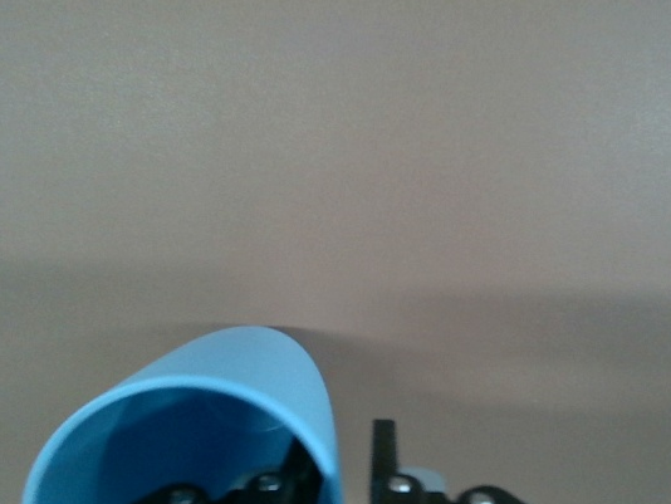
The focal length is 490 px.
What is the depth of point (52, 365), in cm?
22.7
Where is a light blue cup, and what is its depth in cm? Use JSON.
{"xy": [212, 415], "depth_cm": 22.6}
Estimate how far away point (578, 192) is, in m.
0.213
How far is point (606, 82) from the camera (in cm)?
20.6
